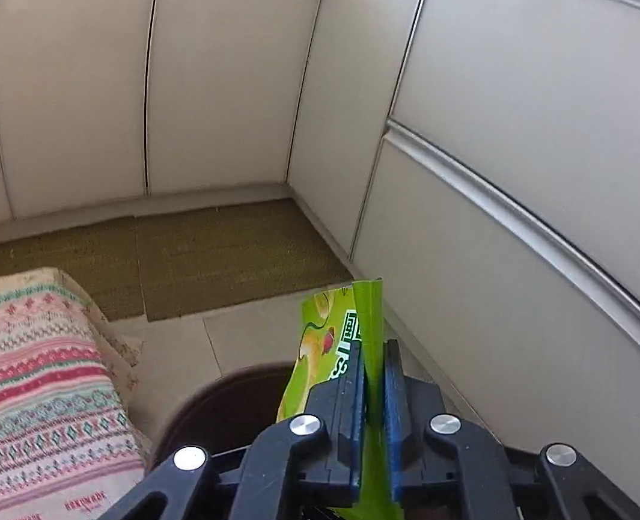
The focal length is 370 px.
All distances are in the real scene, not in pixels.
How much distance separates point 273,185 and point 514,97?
799 mm

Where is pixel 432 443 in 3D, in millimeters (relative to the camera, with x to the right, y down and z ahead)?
(24, 41, 72)

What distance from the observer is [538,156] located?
37.8cm

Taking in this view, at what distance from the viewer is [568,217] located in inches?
14.00

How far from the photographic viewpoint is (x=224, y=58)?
0.78m

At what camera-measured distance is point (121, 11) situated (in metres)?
0.59

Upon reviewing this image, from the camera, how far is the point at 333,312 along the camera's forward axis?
5.39 inches

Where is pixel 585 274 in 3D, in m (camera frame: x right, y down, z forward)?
(0.302, 0.017, 0.346)

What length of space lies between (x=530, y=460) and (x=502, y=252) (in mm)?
438

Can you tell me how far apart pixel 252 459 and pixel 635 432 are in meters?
0.46

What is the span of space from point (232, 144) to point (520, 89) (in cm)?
74.7

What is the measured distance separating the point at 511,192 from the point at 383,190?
0.928 feet

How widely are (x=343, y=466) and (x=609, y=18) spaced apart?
46.3 centimetres

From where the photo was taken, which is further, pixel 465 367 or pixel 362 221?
pixel 362 221

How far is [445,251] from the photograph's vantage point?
55.4 centimetres

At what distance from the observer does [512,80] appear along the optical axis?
1.261ft

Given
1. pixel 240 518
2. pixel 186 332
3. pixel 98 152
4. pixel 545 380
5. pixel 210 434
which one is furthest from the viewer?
pixel 98 152

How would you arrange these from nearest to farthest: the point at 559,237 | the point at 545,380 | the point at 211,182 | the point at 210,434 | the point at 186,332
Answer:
the point at 210,434 → the point at 559,237 → the point at 545,380 → the point at 186,332 → the point at 211,182

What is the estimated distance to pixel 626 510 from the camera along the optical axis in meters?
0.04

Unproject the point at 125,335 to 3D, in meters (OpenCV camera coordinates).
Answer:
(-0.397, 0.149, 0.666)

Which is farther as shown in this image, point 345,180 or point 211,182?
point 211,182

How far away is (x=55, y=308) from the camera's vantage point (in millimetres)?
366

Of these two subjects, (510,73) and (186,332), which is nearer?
(510,73)
